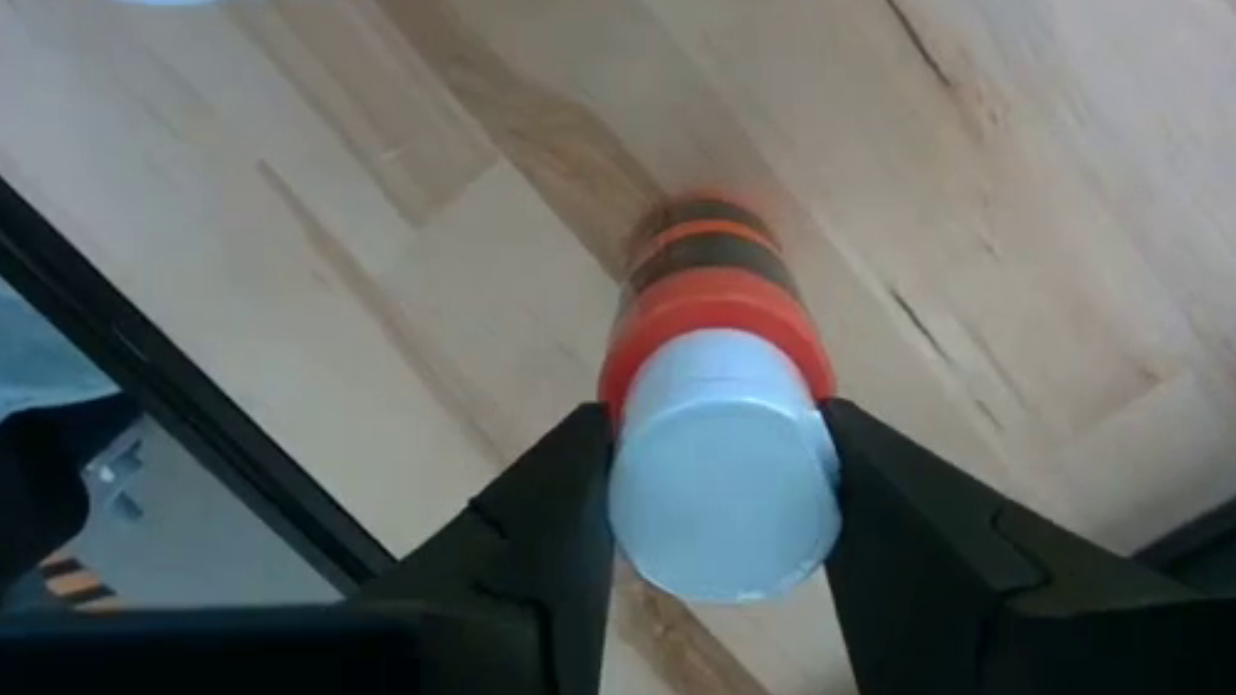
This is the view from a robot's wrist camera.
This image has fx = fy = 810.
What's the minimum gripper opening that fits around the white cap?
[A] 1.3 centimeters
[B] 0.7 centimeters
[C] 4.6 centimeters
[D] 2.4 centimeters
[D] 2.4 centimeters
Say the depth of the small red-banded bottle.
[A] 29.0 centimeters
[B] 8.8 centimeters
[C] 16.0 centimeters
[B] 8.8 centimeters
